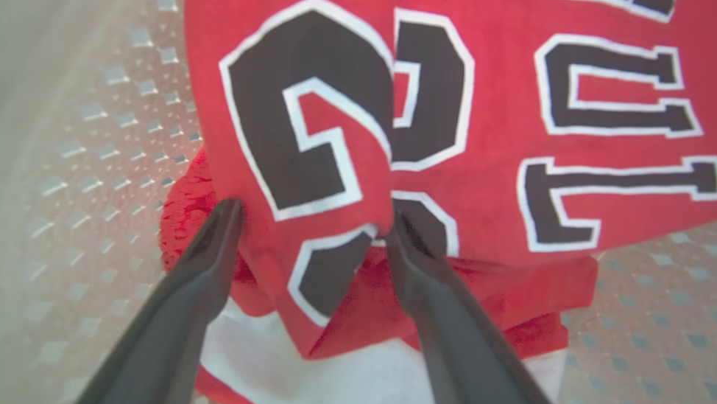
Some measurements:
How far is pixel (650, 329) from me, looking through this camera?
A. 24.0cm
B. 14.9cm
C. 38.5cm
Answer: B. 14.9cm
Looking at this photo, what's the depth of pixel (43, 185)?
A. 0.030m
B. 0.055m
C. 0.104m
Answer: C. 0.104m
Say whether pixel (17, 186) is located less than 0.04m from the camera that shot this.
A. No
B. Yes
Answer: A. No
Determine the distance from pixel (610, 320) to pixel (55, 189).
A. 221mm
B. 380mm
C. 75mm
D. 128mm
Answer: A. 221mm
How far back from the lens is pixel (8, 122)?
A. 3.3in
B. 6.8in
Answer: A. 3.3in
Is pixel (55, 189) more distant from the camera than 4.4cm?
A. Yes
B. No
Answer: A. Yes
